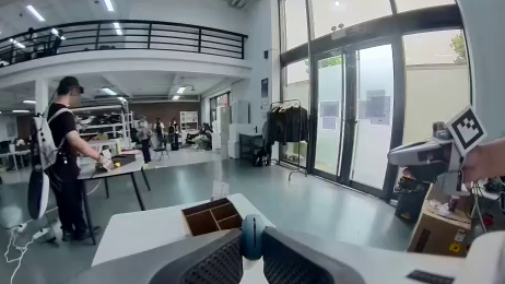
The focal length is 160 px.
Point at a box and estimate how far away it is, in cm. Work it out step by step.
Pixel: (213, 216)
Endpoints: (185, 221), (237, 211)
Size in the image = sqrt((237 - 185)^2 + (221 - 211)^2) = 53 px
Actual size ≈ 19.9 cm
Depth = focal length * actual size / size in the image = 160 * 19.9 / 53 = 60.1 cm
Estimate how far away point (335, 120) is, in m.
2.772
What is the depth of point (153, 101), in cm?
564.4
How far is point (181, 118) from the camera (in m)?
6.289
